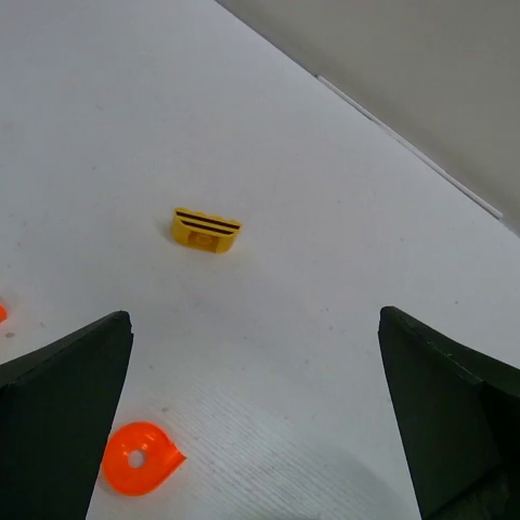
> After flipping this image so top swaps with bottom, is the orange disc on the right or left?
left
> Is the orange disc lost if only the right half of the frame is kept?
yes
